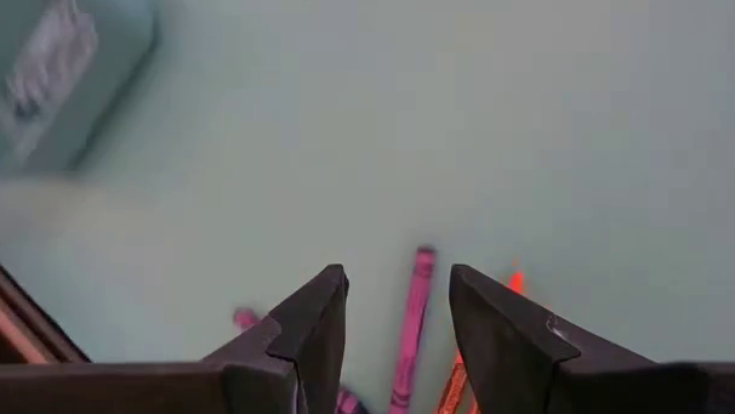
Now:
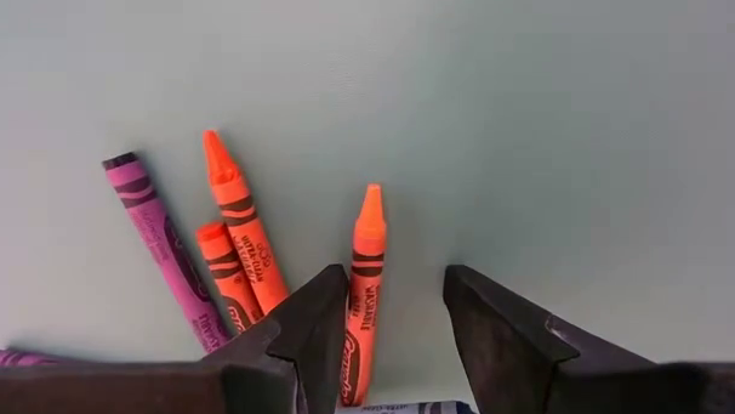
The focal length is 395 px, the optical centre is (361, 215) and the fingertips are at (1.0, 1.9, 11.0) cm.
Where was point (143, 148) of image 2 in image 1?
[434, 243]
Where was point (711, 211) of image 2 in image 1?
out of view
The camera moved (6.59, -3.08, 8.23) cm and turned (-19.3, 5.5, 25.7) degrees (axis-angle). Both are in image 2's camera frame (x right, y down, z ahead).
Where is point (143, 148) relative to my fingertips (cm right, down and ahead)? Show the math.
In image 1: (434, 243)
Lens distortion: small
Corrected for the turn = (434, 243) rotated by (19.3, -5.5, -25.7) degrees = (373, 85)
Shift in x = 373 - 143 = 230 px
Pixels from centre = 373 - 361 = 12 px
Depth = (focal length * move right - pixels from centre * move ahead) / shift = (395 * 6.59 - 12 * 8.23) / 230 = (2603.05 - 98.76) / 230 = 2504.29 / 230 = 10.9 cm
Right of the camera = (x - centre x) * depth / focal length = (143 - 361) * 10.9 / 395 = -6.0 cm
Down from the camera = (y - centre y) * depth / focal length = (148 - 215) * 10.9 / 395 = -1.8 cm
Offset = (right, down, depth) - fingertips = (-6.0, -1.8, 10.9) - (1.0, 1.9, 11.0) = (-7.0, -3.7, -0.1) cm
Between the fingers? no
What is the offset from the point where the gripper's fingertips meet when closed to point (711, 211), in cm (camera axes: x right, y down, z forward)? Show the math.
In image 1: out of view, so can't triangulate
Depth ≈ 9.3 cm
Right of the camera ≈ 8.4 cm
Down from the camera ≈ -0.1 cm
Offset = (right, down, depth) - fingertips = (8.4, -0.1, 9.3) - (1.0, 1.9, 11.0) = (7.4, -2.0, -1.7) cm
Between the fingers? no
